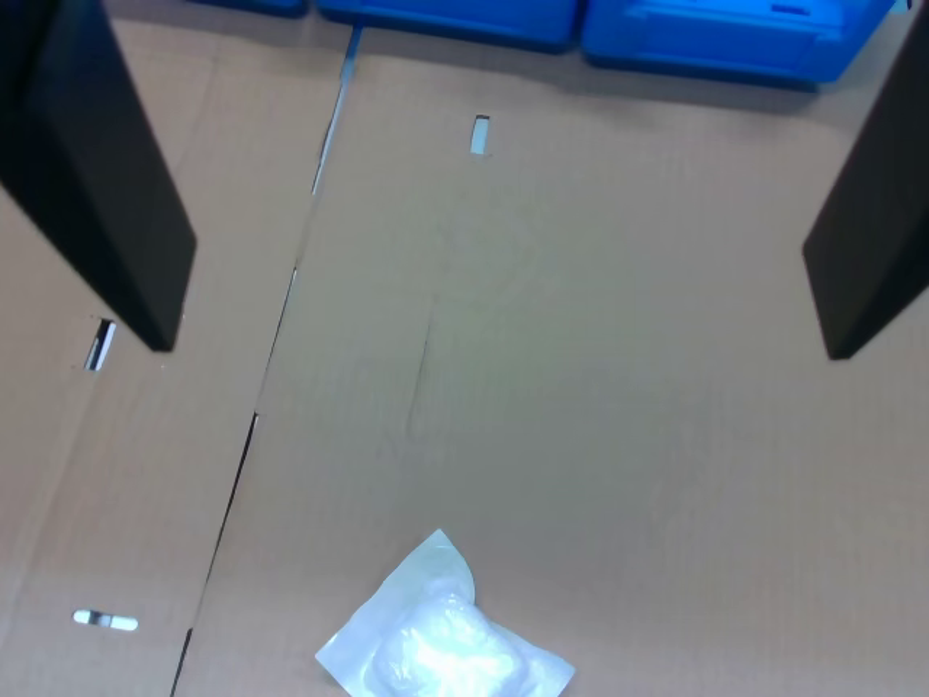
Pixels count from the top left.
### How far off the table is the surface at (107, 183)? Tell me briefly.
Relative to the table, the height of the surface at (107, 183) is 12.6 inches.

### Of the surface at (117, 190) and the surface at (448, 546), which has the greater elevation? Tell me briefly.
The one that's higher is the surface at (117, 190).

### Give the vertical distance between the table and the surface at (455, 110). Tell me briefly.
Relative to the table, the height of the surface at (455, 110) is 0.0 inches.

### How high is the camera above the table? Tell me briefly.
The camera is 15.6 inches above the table.

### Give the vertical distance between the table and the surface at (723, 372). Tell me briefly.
Measured up from the table, the surface at (723, 372) is at 0.0 inches.

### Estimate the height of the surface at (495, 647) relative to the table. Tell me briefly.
Measured up from the table, the surface at (495, 647) is at 1.4 inches.

